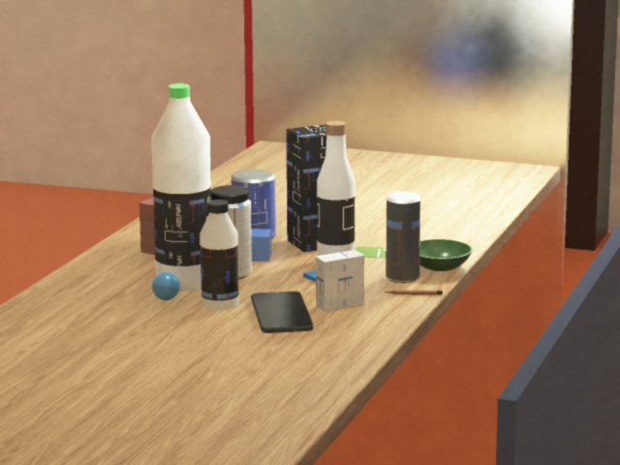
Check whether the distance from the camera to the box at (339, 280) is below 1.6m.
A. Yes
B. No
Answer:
B.
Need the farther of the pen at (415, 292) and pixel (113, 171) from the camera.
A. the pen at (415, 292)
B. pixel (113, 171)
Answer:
B.
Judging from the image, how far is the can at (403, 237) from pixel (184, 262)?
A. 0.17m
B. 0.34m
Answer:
B.
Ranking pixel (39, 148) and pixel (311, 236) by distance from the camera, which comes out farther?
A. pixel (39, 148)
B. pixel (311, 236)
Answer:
A.
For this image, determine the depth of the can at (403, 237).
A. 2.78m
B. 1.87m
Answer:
A.
